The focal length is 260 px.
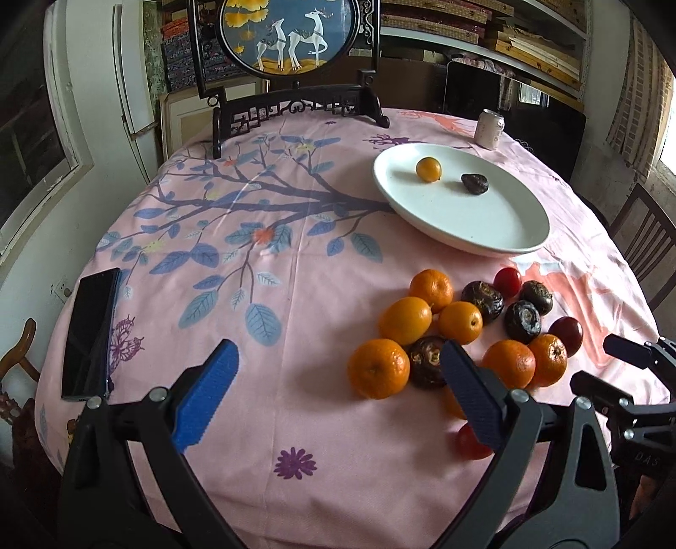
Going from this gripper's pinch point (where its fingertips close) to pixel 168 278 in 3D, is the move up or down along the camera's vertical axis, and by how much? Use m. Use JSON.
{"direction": "up", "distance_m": 0.024}

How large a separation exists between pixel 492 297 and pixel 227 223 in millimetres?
295

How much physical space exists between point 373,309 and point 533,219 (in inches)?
10.69

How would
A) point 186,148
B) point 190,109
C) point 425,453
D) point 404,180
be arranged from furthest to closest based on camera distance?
point 190,109 > point 186,148 > point 404,180 > point 425,453

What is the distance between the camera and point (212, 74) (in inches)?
39.39

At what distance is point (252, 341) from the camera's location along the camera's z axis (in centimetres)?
19.2

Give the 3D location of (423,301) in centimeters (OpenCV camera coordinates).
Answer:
(6.3, 2.5, 18.5)

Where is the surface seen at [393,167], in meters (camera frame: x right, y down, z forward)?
(0.080, -0.146, 0.350)

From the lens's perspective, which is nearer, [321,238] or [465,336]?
[465,336]

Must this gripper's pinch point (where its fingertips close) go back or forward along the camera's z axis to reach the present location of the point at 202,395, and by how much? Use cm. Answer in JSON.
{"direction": "back", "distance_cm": 5.6}

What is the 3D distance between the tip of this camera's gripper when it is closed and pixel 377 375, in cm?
4.2

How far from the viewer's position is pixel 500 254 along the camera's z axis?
22.6 cm

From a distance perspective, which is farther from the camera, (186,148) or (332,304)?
(186,148)

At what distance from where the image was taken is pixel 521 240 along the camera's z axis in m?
0.267

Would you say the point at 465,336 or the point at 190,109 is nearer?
the point at 465,336

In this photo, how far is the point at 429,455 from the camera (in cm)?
13.3

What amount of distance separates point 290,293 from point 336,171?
0.220m

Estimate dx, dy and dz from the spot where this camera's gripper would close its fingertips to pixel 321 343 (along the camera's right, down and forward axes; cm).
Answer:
(-1.2, 2.3, 6.3)

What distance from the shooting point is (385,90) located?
3.293 feet

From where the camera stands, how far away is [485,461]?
12.3 centimetres

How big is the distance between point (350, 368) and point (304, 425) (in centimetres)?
5.2

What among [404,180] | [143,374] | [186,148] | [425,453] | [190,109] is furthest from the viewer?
[190,109]

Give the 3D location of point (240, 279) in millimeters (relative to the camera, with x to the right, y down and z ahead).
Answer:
(-92, 10, 233)

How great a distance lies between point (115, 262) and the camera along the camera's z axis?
9.54 inches

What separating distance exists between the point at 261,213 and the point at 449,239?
216 mm

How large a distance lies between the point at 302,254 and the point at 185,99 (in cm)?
136.8

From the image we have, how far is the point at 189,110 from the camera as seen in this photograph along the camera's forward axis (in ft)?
3.331
